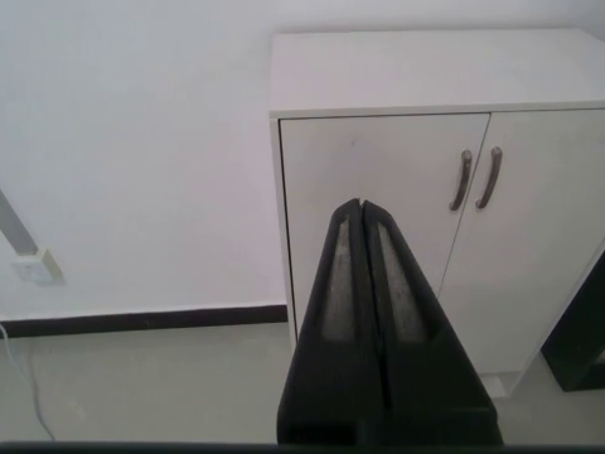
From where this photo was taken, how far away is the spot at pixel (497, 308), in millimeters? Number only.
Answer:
714
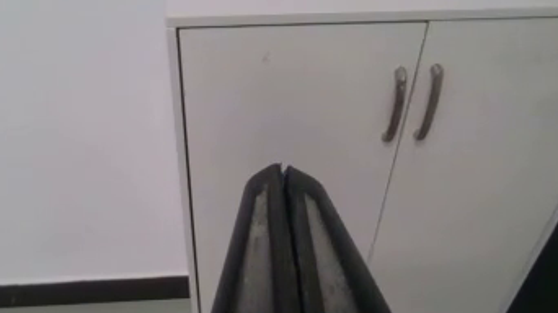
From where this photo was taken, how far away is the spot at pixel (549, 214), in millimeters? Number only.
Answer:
738
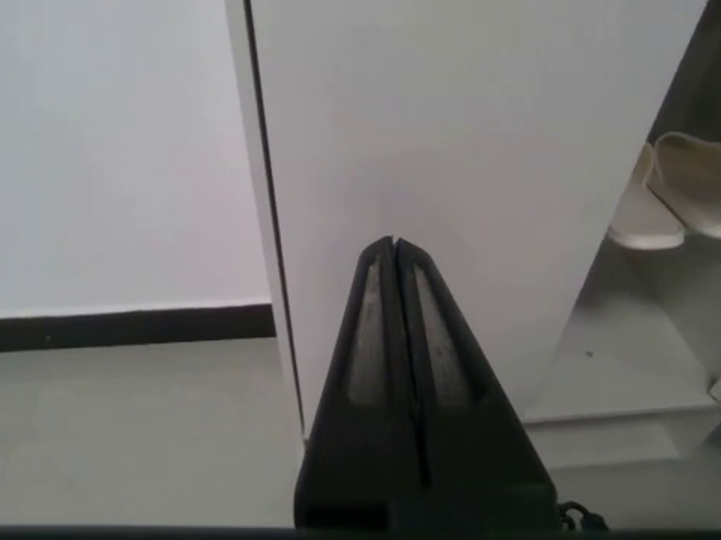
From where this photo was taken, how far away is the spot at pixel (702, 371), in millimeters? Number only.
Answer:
585
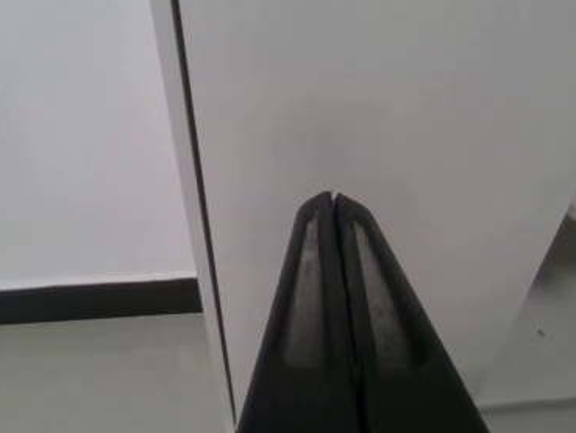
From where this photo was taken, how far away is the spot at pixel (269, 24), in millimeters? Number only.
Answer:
227
